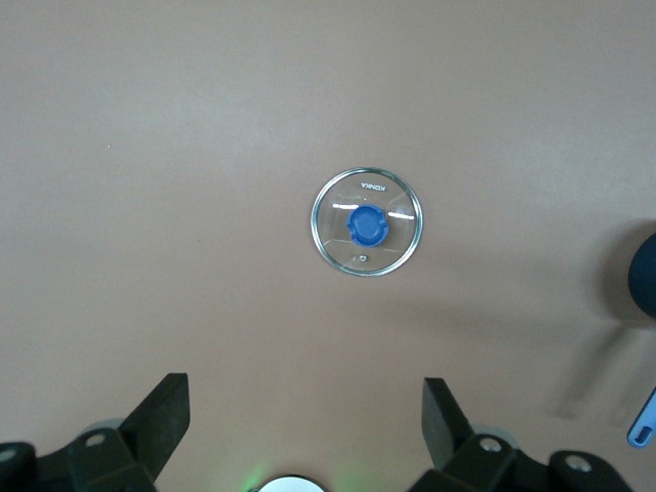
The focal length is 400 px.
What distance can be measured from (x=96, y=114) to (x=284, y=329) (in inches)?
17.88

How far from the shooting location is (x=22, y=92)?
0.62 metres

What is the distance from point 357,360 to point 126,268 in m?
0.41

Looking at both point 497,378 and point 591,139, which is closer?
point 591,139

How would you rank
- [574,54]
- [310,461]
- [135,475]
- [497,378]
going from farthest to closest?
1. [310,461]
2. [497,378]
3. [574,54]
4. [135,475]

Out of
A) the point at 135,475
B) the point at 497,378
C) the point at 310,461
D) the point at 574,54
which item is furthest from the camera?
the point at 310,461

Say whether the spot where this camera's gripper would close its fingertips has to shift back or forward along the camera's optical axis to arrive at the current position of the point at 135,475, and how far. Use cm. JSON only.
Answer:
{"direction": "back", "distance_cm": 7.9}

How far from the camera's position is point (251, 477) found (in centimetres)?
71.5

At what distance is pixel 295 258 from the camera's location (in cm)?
64.3

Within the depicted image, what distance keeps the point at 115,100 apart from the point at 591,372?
0.88 m

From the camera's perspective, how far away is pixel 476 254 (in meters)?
0.63

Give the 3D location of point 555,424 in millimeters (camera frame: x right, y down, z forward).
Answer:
(380, 296, 668)

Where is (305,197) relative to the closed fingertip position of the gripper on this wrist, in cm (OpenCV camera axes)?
(-2.9, -14.6, 46.1)

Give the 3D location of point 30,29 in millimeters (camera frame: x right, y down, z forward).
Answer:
(-459, -338, 603)

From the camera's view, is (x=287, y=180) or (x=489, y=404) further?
(x=489, y=404)

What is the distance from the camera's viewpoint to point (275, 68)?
0.60m

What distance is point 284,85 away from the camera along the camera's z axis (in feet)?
1.97

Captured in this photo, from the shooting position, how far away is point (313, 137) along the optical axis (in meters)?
0.61

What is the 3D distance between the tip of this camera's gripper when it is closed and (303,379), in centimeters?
53.8

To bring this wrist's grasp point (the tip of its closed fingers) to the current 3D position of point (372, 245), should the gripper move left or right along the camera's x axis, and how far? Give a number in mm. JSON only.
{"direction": "right", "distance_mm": 70}

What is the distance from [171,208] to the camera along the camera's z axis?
639 mm

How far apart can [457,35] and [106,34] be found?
52.8 cm

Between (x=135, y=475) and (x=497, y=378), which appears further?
(x=497, y=378)

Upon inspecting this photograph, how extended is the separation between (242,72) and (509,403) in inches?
27.09

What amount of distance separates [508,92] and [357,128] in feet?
0.76

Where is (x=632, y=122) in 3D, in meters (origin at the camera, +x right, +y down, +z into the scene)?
(0.447, -0.190, 0.584)

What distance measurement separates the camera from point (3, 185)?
64.6 cm
